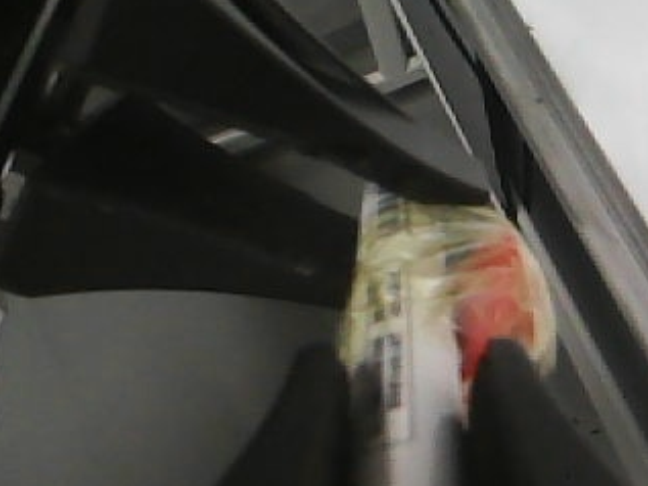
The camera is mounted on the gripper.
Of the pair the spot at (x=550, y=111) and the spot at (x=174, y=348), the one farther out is the spot at (x=174, y=348).
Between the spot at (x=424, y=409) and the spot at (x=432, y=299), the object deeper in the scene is the spot at (x=432, y=299).
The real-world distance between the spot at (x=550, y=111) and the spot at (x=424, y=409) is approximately 8.4 in.
